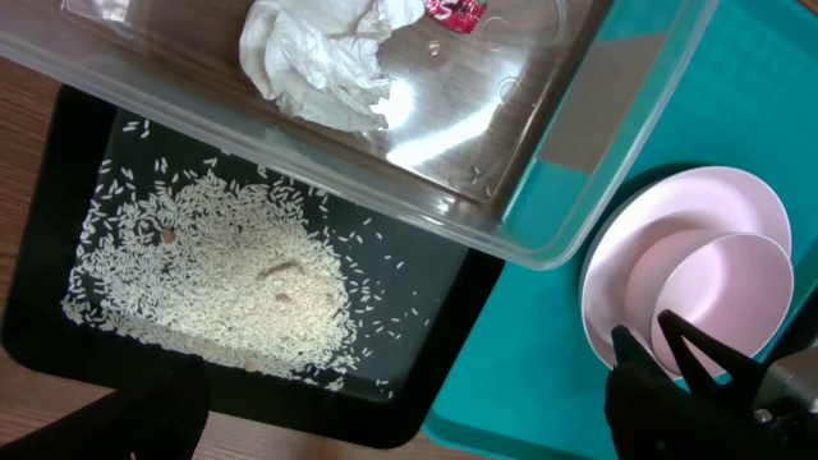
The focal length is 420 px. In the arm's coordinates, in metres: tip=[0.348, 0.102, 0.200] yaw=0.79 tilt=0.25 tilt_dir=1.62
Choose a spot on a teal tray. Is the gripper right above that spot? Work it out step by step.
Teal tray: at (520, 398)
Spot straight below the gripper: (359, 201)
Offset right in the picture ≈ 0.138 m
Offset up in the picture ≈ -0.180 m
Picture right, in the arm's axes = (cos(yaw), sin(yaw)) = (cos(0.79), sin(0.79)) = (0.704, 0.710)
Picture up, in the arm's axes = (-sin(yaw), cos(yaw)) = (-0.710, 0.704)
Move = offset right × picture right + offset up × picture up = 0.138 × (0.704, 0.710) + (-0.180) × (-0.710, 0.704) = (0.225, -0.029) m
Target = tip + move = (0.348, 0.102) + (0.225, -0.029) = (0.573, 0.073) m
Distance to move = √(0.225² + (-0.029)²) = 0.227 m
Lined up (within 0.02 m)? 0.227 ≥ 0.02, so no
